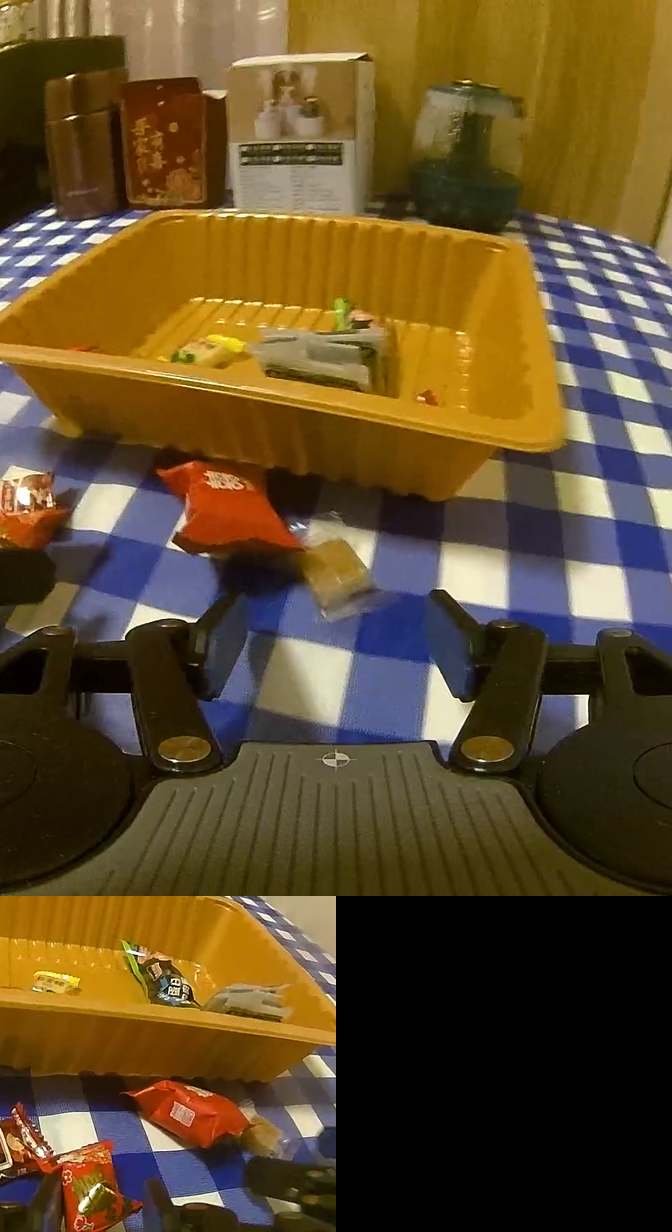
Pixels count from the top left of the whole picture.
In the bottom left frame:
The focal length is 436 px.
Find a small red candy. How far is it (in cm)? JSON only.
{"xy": [90, 1194], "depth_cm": 15.1}
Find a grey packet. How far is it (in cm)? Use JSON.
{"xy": [250, 1001], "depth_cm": 21.4}
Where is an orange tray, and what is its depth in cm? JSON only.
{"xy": [116, 1056], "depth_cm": 23.5}
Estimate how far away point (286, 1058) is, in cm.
25.8
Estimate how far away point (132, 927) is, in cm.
36.3
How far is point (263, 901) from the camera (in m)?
0.67
